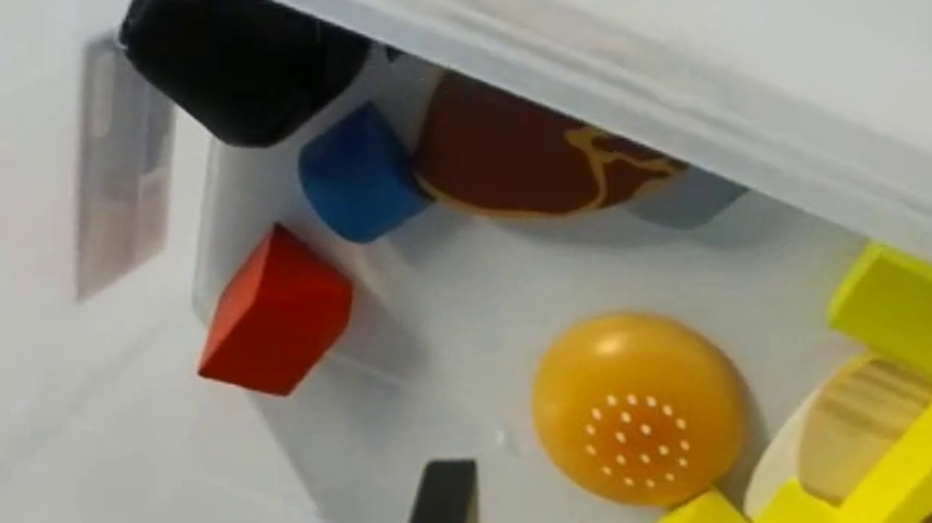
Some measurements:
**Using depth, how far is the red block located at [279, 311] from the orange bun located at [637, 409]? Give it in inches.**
The red block and the orange bun sit about 4.5in from each other.

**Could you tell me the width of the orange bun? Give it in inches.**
Width-wise, the orange bun comes in at 2.8in.

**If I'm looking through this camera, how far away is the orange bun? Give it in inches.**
The orange bun appears at a camera distance of 13.8in.

